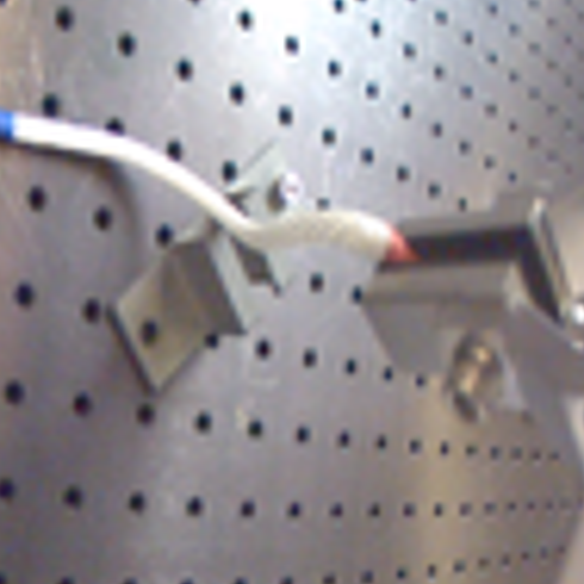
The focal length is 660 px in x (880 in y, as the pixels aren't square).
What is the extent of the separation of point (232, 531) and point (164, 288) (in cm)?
8.0

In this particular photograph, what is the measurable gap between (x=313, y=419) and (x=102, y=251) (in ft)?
0.359

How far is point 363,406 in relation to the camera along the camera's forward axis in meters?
0.301

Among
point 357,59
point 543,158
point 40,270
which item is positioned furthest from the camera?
point 543,158

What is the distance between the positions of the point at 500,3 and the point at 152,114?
25.0 centimetres

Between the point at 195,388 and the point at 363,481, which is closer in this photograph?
the point at 195,388

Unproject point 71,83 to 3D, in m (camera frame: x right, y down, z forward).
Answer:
(-0.076, -0.055, 0.214)

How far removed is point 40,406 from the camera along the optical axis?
0.207 metres

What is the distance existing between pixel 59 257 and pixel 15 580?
0.085 meters

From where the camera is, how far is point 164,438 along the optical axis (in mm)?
237

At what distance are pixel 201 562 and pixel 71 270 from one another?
0.326 ft

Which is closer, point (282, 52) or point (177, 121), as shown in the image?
point (177, 121)

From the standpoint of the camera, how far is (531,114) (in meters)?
0.401

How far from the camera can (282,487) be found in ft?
0.889

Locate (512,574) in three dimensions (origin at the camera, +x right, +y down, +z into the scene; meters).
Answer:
(0.141, 0.134, 0.386)

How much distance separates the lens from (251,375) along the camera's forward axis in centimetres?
26.1

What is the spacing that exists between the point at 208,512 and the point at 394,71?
0.601 feet

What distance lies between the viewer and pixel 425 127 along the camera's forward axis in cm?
33.2

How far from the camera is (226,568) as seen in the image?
25.3 centimetres

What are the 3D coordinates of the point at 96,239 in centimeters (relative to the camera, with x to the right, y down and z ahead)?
(-6.8, -1.4, 22.0)

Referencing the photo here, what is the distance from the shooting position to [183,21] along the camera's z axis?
24.2 cm

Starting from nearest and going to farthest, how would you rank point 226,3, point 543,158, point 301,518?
point 226,3 → point 301,518 → point 543,158

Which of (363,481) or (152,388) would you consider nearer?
(152,388)
